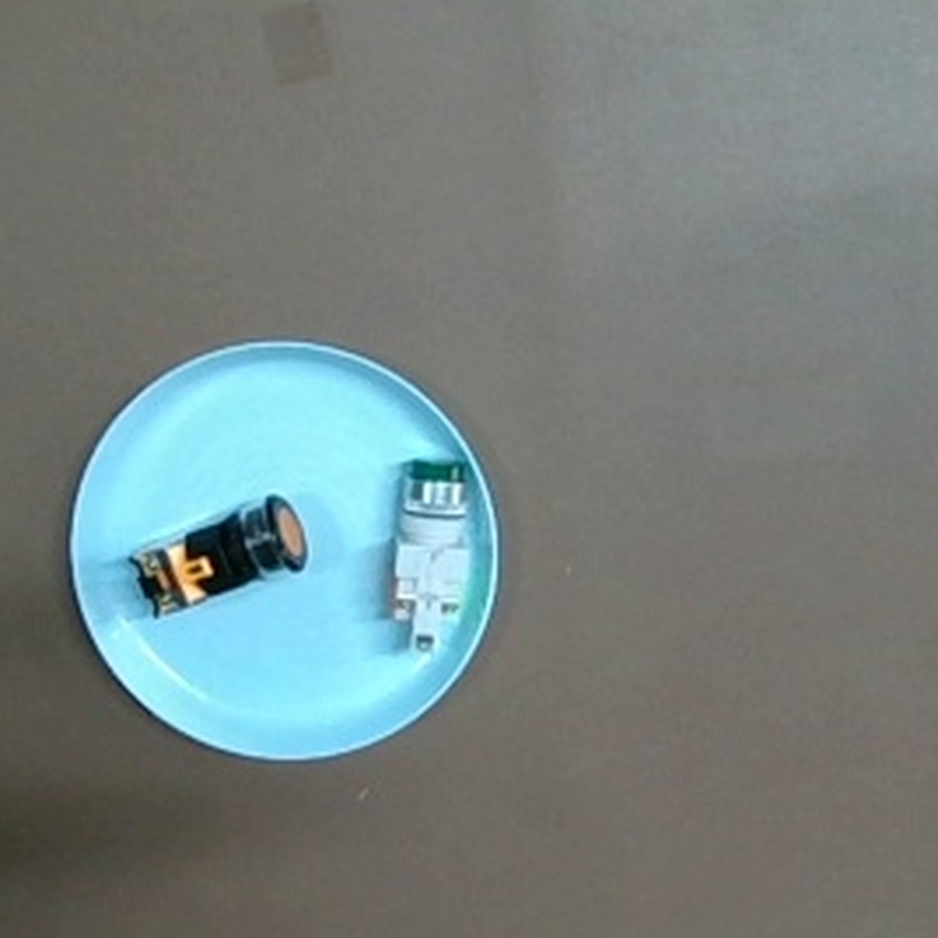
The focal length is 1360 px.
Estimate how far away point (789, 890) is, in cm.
63.9
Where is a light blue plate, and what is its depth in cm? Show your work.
Location: (295, 666)
Edge pixels: (71, 551), (495, 551)
Apparent size = 495 - 71 = 424 px
Real size ≈ 18.6 cm
Depth = focal length * real size / apparent size = 1360 * 18.6 / 424 = 59.7 cm
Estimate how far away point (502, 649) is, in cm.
61.5
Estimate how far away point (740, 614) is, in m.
0.612
